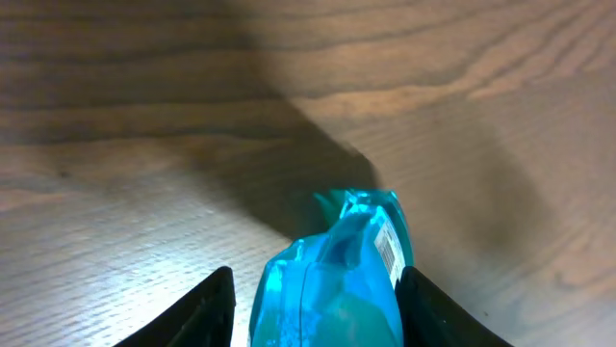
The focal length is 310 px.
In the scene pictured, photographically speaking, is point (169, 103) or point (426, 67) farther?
point (426, 67)

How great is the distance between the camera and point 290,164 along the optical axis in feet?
0.555

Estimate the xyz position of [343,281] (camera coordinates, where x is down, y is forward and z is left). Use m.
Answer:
(0.027, 0.077, -0.008)

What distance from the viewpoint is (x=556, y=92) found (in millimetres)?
267

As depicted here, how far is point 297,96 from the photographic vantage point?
166mm

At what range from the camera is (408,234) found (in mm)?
207

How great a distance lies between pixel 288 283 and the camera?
0.081m

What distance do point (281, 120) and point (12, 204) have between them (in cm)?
11.7

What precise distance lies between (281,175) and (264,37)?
71 mm

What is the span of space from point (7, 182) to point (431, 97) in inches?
8.75

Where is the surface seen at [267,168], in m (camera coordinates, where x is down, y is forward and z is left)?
(-0.003, 0.164, 0.023)

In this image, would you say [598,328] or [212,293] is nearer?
[212,293]

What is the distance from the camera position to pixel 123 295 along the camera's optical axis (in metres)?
0.142

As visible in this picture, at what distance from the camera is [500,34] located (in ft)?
0.750

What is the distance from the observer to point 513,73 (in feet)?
0.785

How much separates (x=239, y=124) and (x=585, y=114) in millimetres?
325

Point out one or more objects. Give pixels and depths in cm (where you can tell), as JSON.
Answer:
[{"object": "small barcode strip", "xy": [390, 252]}, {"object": "bottle", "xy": [332, 280], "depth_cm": 7.8}]

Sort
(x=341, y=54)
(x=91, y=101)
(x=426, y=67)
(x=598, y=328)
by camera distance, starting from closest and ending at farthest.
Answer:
(x=91, y=101)
(x=341, y=54)
(x=426, y=67)
(x=598, y=328)
